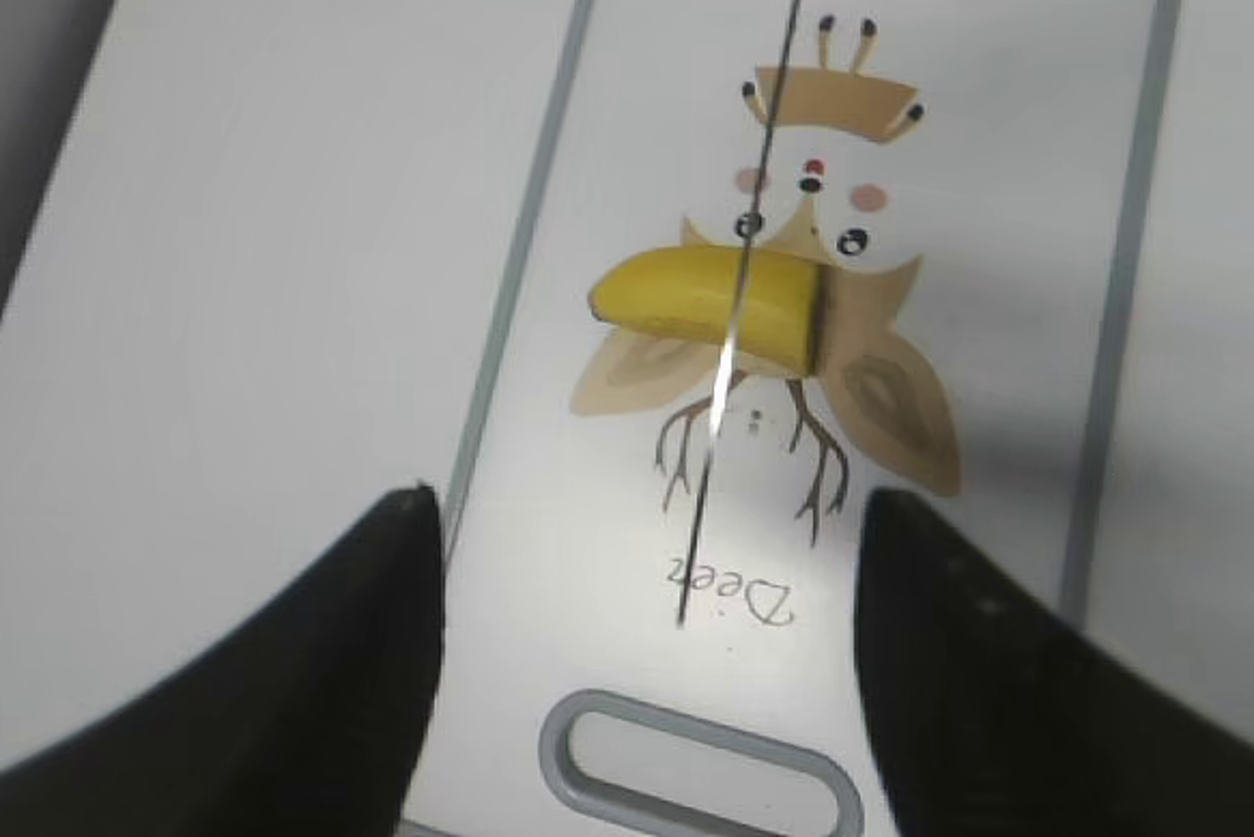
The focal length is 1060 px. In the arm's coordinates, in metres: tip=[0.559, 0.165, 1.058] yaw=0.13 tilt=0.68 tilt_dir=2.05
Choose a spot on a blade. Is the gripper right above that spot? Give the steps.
Blade: pixel (695, 526)
Where the gripper would land: (826, 569)
Offset right in the image ≈ -0.045 m
Offset up in the image ≈ 0.014 m
Image right, in the arm's axes = (cos(yaw), sin(yaw)) = (cos(0.13), sin(0.13)) = (0.992, 0.130)
Image up, in the arm's axes = (-sin(yaw), cos(yaw)) = (-0.130, 0.992)
Move = offset right × image right + offset up × image up = -0.045 × (0.992, 0.130) + 0.014 × (-0.130, 0.992) = (-0.046, 0.008) m
Target = tip + move = (0.559, 0.165) + (-0.046, 0.008) = (0.513, 0.173) m
Distance to move = √((-0.046)² + 0.008²) = 0.047 m
Lined up (within 0.02 m)? 0.047 ≥ 0.02, so no
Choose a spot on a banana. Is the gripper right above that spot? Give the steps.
Banana: pixel (672, 293)
Where the gripper would land: (826, 569)
Offset right in the image ≈ -0.046 m
Offset up in the image ≈ 0.091 m
Image right, in the arm's axes = (cos(yaw), sin(yaw)) = (cos(0.13), sin(0.13)) = (0.992, 0.130)
Image up, in the arm's axes = (-sin(yaw), cos(yaw)) = (-0.130, 0.992)
Move = offset right × image right + offset up × image up = -0.046 × (0.992, 0.130) + 0.091 × (-0.130, 0.992) = (-0.057, 0.084) m
Target = tip + move = (0.559, 0.165) + (-0.057, 0.084) = (0.502, 0.249) m
Distance to move = √((-0.057)² + 0.084²) = 0.102 m
Lined up (within 0.02 m)? 0.102 ≥ 0.02, so no
